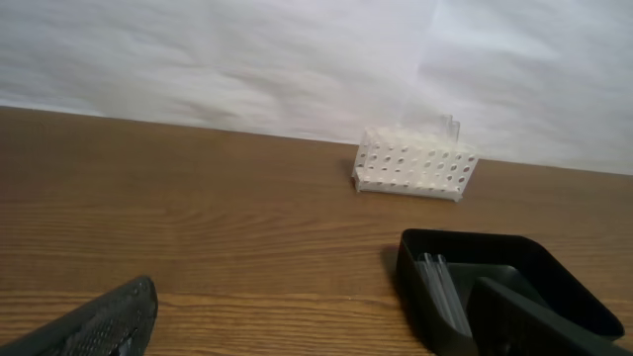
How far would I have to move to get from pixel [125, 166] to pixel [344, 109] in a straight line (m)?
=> 0.394 m.
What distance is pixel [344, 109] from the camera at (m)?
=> 0.629 m.
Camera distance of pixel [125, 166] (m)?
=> 0.461 m.
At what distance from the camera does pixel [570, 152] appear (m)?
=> 0.744 m.
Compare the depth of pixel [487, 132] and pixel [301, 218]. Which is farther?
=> Pixel [487, 132].
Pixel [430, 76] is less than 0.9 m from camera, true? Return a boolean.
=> True
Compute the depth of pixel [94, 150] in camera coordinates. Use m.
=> 0.485 m.
